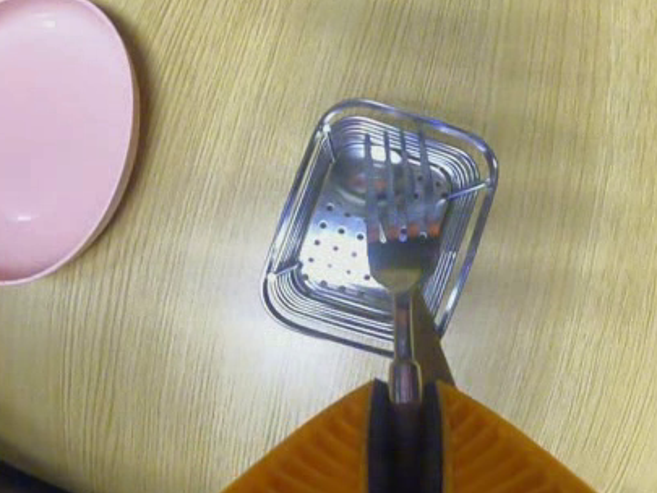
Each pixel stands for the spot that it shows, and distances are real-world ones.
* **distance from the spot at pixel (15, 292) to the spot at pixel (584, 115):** 15 inches
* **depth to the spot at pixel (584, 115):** 11 inches
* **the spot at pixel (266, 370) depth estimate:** 12 inches
